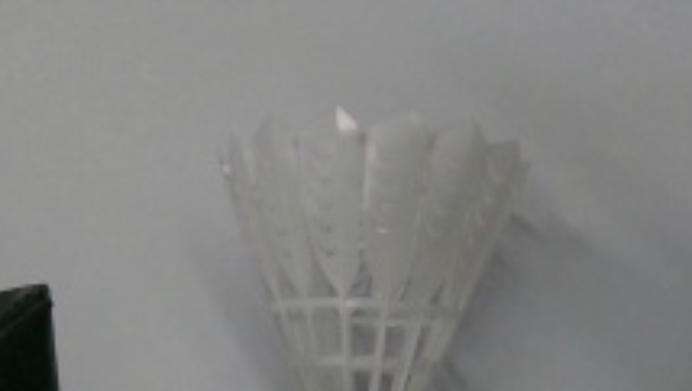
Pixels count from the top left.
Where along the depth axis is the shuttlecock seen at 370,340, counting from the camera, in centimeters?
12.7 cm
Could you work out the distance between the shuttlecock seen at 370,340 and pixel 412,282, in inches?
0.5 in
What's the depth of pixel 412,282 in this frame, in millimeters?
127 mm
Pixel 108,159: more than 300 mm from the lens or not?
no
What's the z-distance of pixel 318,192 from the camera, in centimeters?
12.6 cm
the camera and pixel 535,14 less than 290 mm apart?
yes
